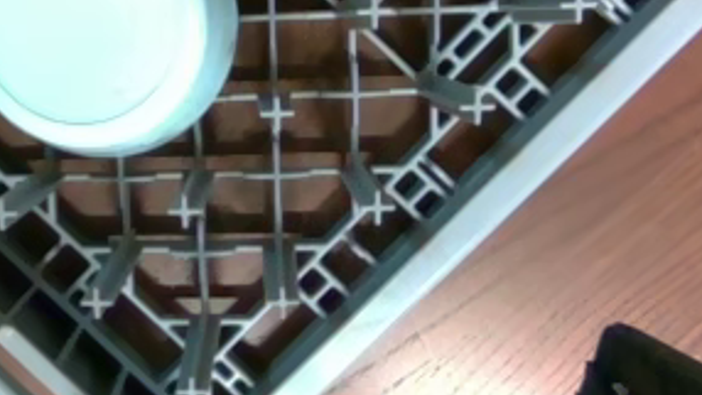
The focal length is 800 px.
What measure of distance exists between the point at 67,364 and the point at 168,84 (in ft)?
0.496

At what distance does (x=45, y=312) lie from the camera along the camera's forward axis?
0.381 m

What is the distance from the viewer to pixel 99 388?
1.224ft

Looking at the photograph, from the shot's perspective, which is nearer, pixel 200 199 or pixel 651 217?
pixel 200 199

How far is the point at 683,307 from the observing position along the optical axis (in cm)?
44.5

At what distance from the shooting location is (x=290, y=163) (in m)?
0.399

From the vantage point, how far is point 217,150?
1.298ft

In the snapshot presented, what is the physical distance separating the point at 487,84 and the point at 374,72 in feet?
0.169

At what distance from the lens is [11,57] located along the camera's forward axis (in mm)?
289

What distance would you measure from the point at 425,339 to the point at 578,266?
0.084m

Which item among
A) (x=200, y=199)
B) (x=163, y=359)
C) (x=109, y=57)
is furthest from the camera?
(x=163, y=359)

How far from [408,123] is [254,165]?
0.255ft

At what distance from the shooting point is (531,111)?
15.78 inches

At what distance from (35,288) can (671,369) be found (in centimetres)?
35.1

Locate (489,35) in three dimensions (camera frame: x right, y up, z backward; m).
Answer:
(0.063, 0.076, -0.387)

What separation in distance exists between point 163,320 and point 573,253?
0.207 meters

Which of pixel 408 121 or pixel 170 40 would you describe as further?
pixel 408 121

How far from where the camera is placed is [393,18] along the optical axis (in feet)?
1.265

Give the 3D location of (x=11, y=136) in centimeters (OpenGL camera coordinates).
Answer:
(-17.2, 3.0, -38.1)

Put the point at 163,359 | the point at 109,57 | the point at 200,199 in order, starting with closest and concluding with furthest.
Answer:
1. the point at 109,57
2. the point at 200,199
3. the point at 163,359

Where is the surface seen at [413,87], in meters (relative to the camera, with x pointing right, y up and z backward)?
(0.028, 0.053, -0.389)

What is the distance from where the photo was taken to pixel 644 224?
43.4 centimetres

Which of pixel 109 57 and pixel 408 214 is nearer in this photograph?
pixel 109 57
